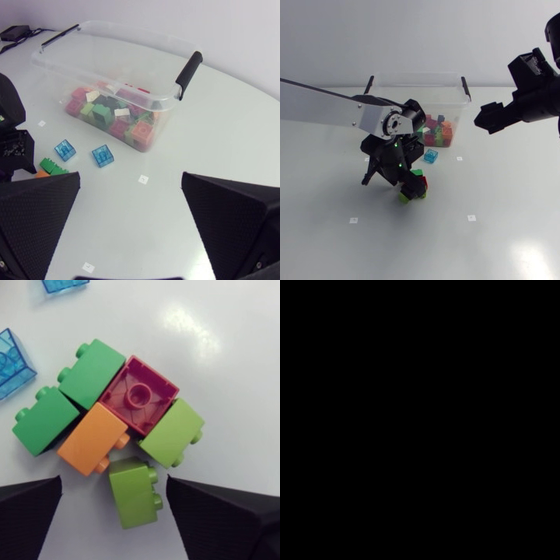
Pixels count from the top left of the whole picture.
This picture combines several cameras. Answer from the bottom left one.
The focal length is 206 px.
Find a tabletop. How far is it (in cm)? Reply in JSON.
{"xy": [267, 335], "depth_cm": 12.9}
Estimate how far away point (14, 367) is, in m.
0.11
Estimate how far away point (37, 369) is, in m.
0.12
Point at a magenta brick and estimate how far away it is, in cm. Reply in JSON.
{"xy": [140, 393], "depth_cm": 11.0}
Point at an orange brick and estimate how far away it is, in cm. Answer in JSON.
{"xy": [95, 438], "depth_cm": 9.6}
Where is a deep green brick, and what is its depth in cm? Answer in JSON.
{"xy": [46, 419], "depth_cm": 9.5}
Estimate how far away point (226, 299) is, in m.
0.13
